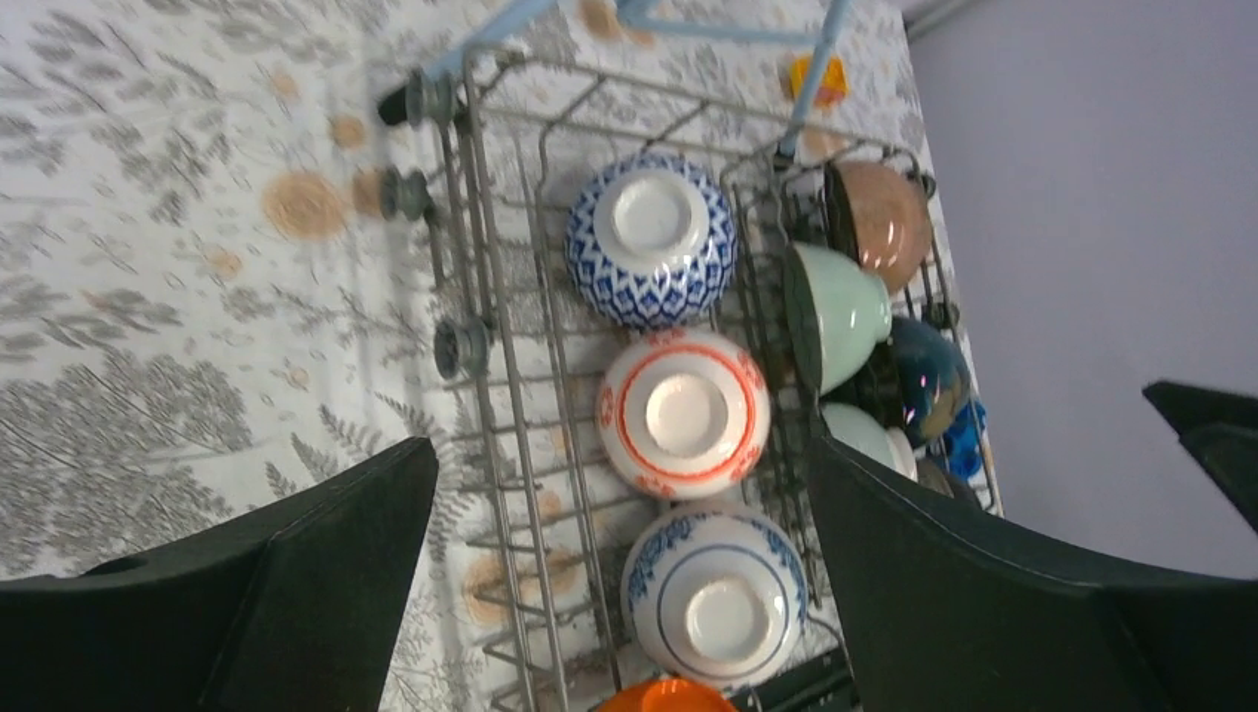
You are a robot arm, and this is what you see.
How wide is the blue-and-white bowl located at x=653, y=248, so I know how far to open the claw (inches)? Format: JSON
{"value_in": 4.2}
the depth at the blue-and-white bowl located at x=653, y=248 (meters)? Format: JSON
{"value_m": 0.376}
